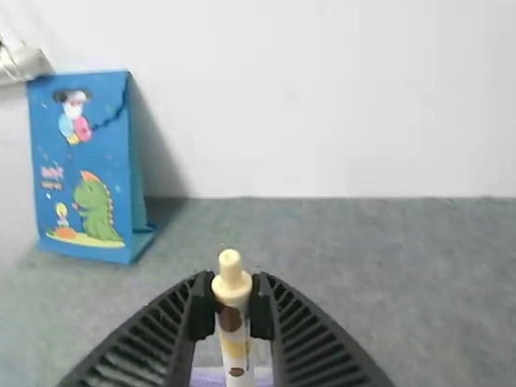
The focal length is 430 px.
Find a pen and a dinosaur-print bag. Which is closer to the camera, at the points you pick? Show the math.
Pen: at (230, 337), depth ≈ 12.9 cm
Dinosaur-print bag: at (88, 167), depth ≈ 62.9 cm
Depths: 12.9 < 62.9
Closer: pen
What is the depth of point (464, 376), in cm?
36.7
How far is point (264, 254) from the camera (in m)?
0.553
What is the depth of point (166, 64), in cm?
55.7
